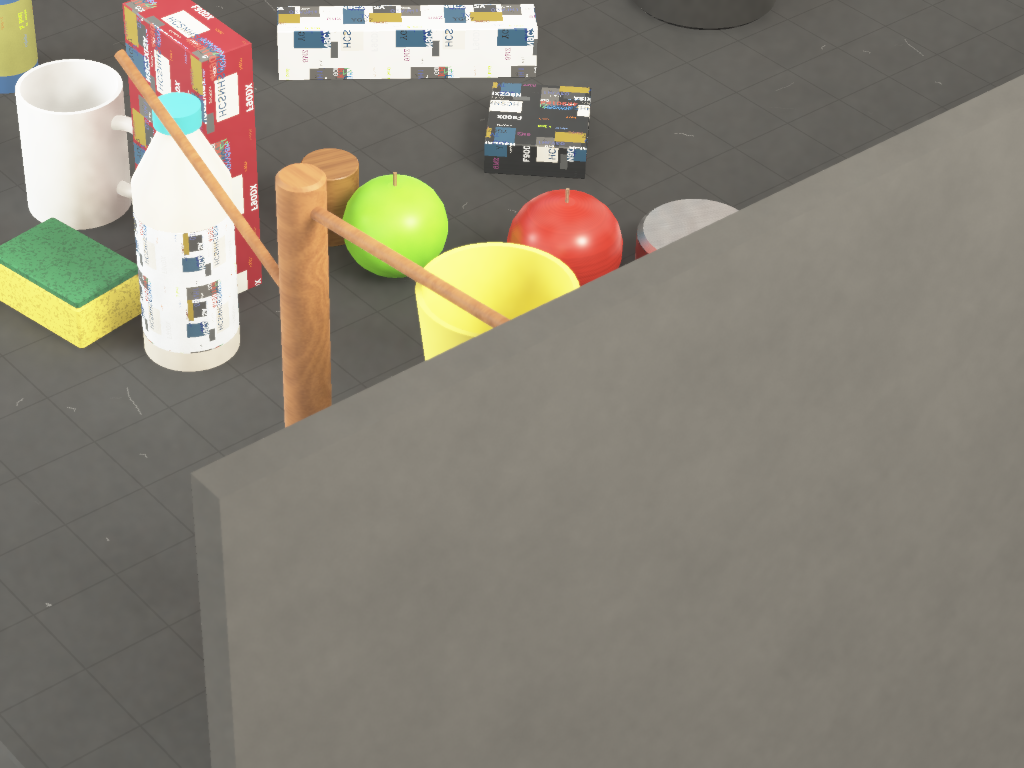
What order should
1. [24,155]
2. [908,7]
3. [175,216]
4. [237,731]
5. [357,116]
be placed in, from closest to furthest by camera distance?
[237,731]
[175,216]
[24,155]
[357,116]
[908,7]

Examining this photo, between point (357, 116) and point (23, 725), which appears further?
point (357, 116)

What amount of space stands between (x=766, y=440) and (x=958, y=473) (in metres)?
0.19

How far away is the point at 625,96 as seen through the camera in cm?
187.1

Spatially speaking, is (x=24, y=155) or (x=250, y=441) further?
(x=24, y=155)

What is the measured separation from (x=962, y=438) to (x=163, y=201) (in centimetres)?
51.5

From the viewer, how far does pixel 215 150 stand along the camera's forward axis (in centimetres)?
157.6

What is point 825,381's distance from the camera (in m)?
1.21

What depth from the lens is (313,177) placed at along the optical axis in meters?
1.22

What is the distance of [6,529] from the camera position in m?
1.46

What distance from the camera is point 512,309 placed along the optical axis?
1210 mm

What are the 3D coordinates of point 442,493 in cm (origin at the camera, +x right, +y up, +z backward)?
(-3.0, -4.7, -104.5)

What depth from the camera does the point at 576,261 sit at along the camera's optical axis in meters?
1.61

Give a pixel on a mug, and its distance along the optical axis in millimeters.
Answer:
[74, 142], 1667 millimeters

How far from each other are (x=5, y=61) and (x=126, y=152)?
0.601 feet

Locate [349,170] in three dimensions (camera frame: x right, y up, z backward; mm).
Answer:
(-112, 147, -1678)

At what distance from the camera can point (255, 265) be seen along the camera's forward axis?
165.3cm

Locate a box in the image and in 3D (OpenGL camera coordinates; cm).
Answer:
(537, 130), at (1.9, 18.5, -178.0)

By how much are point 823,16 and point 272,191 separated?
0.50m
